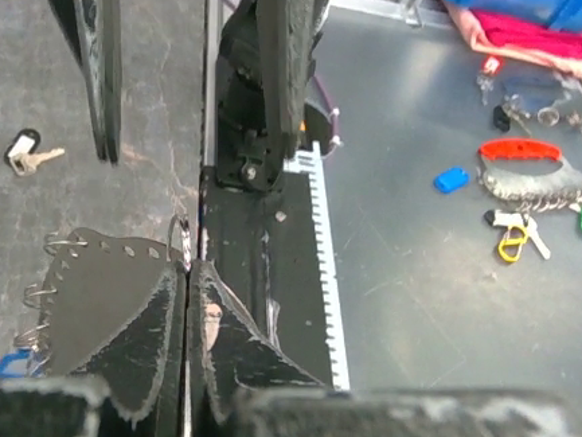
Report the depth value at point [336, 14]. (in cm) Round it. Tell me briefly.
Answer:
The camera sees point [336, 14] at a depth of 82 cm.
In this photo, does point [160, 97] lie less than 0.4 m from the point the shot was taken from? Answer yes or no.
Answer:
no
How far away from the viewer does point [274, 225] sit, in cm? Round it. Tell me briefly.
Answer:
Measured from the camera, point [274, 225] is 57 cm away.
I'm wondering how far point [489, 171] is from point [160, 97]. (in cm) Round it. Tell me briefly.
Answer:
Straight-line distance, point [160, 97] to point [489, 171]: 39 cm.
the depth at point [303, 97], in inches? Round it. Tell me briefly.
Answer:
Point [303, 97] has a depth from the camera of 6 in.
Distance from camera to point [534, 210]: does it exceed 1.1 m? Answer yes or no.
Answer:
no
